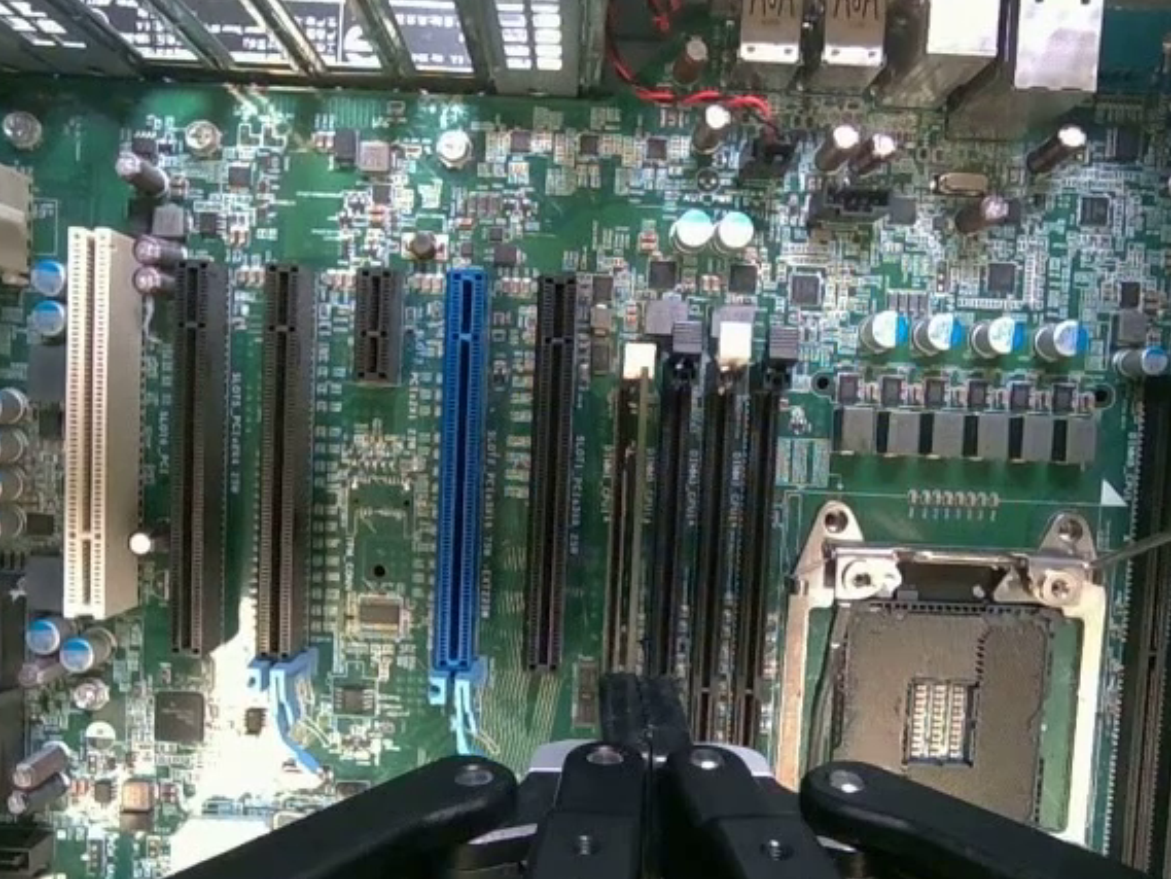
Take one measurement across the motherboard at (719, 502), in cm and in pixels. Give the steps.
Real size ≈ 26.2 cm
Edges: (19, 496), (1133, 507)
Size in the image = √((1133 - 19)² + (507 - 496)²) = 1114 px
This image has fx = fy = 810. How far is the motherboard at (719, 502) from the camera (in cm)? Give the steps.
Depth = focal length × real size / size in the image = 810 × 26.2 / 1114 = 19.1 cm
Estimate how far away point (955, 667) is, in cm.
19.1
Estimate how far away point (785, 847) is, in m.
0.088
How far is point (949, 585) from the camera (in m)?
0.190
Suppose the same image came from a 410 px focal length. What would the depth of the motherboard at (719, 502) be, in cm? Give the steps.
Depth = focal length × real size / size in the image = 410 × 26.2 / 1114 = 9.6 cm
